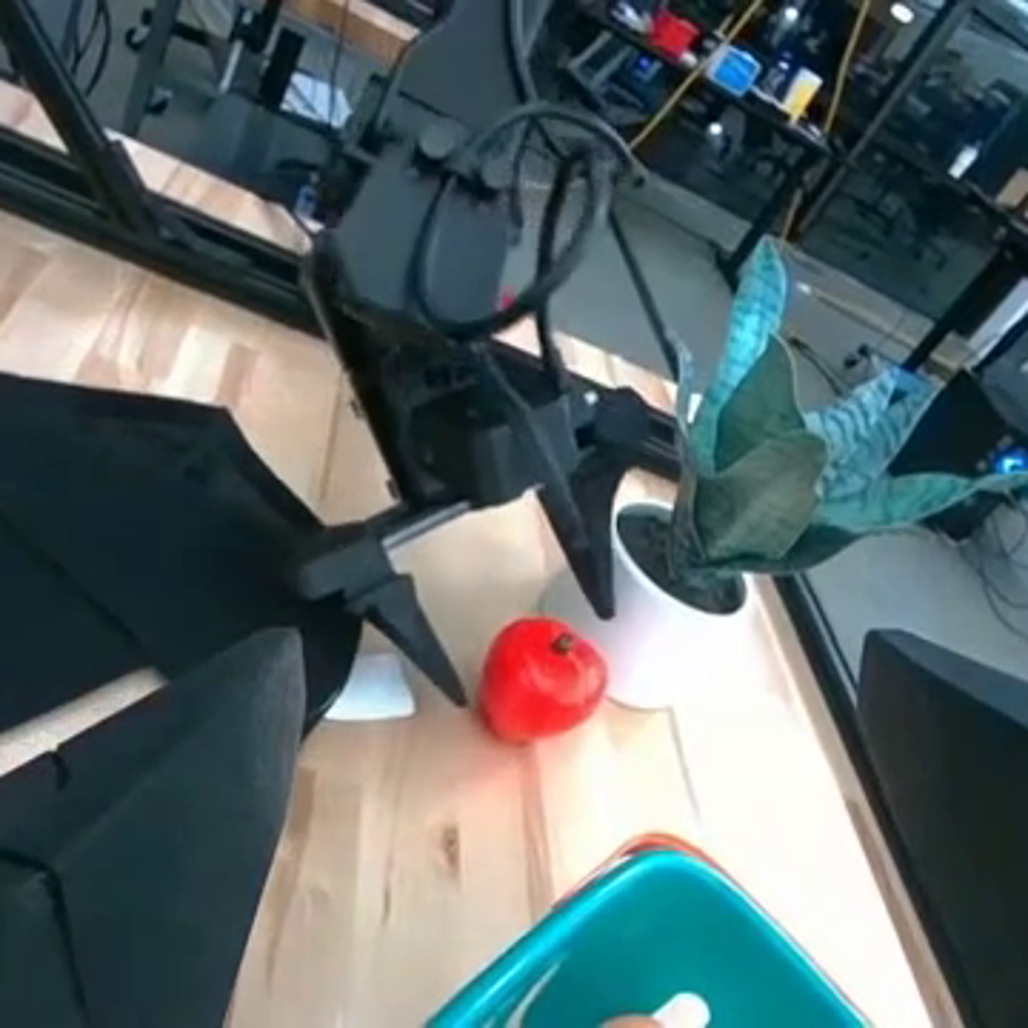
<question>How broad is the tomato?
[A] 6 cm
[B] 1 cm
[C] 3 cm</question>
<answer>A</answer>
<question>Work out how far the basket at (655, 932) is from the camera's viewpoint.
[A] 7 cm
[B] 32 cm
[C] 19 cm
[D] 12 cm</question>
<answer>B</answer>
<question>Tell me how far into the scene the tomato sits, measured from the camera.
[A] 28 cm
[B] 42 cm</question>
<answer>B</answer>
